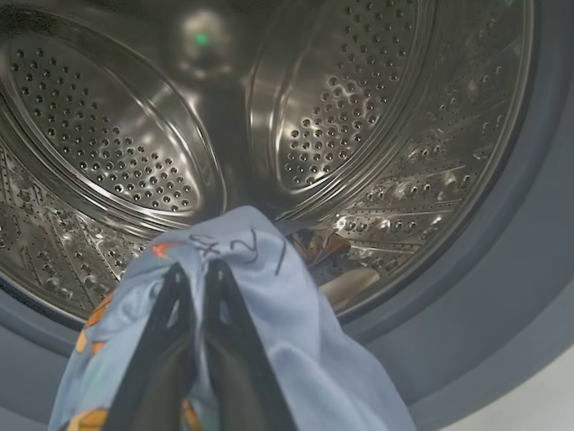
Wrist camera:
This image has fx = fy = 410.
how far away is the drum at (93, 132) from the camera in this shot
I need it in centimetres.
It's 43.8cm away.
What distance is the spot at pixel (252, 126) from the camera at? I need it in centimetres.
Depth: 45.7cm.
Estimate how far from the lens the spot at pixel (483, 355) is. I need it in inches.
It's 7.7in away.
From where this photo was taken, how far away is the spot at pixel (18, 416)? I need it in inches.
The spot at pixel (18, 416) sits about 6.8in away.
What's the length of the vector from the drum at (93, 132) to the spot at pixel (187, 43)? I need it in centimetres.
Best guess: 15.3cm.
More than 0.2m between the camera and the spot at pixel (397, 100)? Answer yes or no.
Yes.
